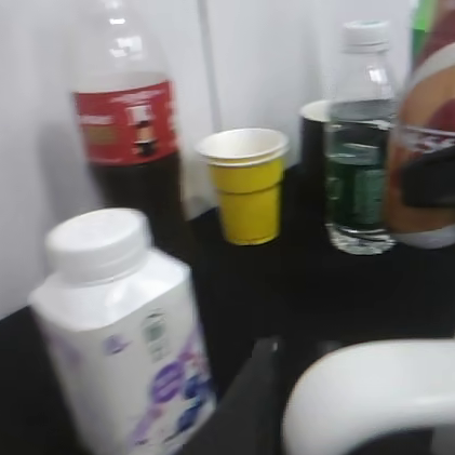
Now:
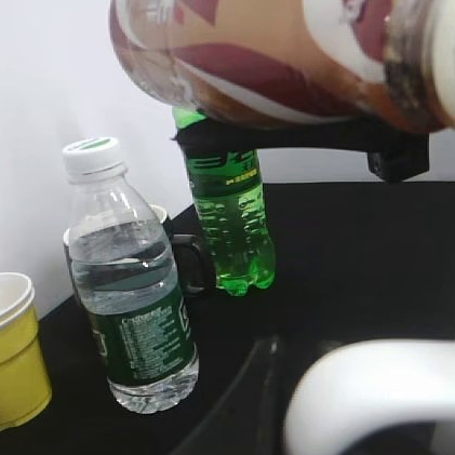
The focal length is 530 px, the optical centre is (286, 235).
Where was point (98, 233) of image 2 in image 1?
[356, 96]
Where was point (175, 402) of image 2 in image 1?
[377, 251]
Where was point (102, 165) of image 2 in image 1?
[371, 40]
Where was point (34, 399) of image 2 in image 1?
[269, 228]
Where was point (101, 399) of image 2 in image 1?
[318, 240]
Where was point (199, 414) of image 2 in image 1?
[400, 263]
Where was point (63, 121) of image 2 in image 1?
[304, 19]
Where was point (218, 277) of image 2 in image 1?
hidden
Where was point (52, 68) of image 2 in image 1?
out of view
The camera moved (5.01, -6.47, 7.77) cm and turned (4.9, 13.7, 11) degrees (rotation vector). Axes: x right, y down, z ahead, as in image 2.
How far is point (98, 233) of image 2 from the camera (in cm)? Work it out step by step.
Match in image 1: (356, 96)
Lens distortion: small
Without the rotation = (356, 96) rotated by (-4.9, -13.7, -11) degrees = (206, 145)
Disparity in x = 206 - 98 = 108 px
Pixels from centre = 206 - 286 = -80 px
Depth = (focal length * move right - pixels from centre * move ahead) / disparity = (530 * 5.01 - (-80) * 7.77) / 108 = (2655.3 - (-621.6)) / 108 = 3276.9 / 108 = 30.3 cm
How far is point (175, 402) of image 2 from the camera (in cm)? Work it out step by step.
Match in image 1: (377, 251)
Lens distortion: small
Without the rotation = (377, 251) rotated by (-4.9, -13.7, -11) degrees = (256, 291)
Disparity in y = 291 - 402 = -111 px
Pixels from centre = 291 - 235 = 56 px
Depth = (focal length * move down - pixels from centre * move ahead) / disparity = (530 * (-6.47) - 56 * 7.77) / (-111) = (-3429.1 - 435.12) / (-111) = -3864.22 / (-111) = 34.8 cm
